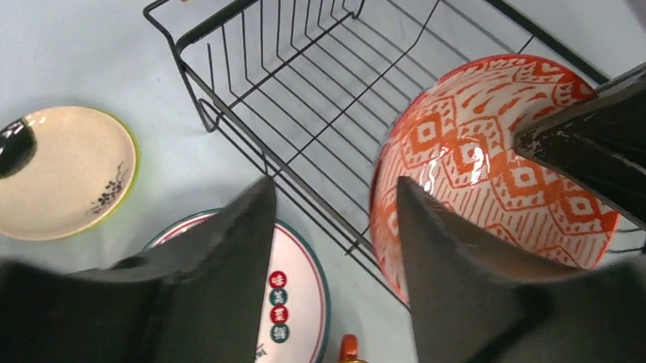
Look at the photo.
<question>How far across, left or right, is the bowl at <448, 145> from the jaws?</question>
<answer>5.9 cm to the right</answer>
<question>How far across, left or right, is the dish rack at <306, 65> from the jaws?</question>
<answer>3.8 cm to the left</answer>
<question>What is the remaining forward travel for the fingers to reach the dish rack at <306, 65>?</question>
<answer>33.5 cm</answer>
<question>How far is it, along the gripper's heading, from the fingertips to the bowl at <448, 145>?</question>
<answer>4.8 cm</answer>
